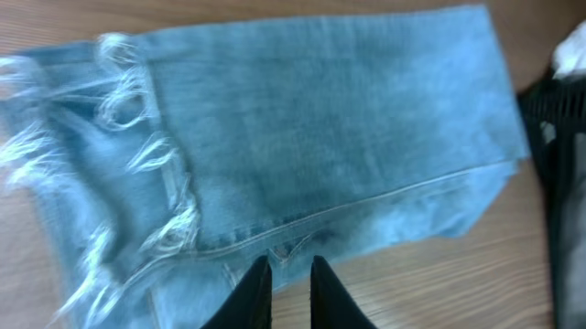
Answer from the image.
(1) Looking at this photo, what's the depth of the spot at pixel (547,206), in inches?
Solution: 17.0 inches or so.
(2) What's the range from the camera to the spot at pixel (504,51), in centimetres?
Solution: 40.5 centimetres.
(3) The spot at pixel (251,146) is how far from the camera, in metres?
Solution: It's 0.235 metres away.
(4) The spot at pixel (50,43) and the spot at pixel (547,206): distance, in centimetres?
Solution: It's about 59.4 centimetres.
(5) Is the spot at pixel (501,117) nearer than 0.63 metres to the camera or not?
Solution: yep
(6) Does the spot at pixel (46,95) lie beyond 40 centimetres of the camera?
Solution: nope
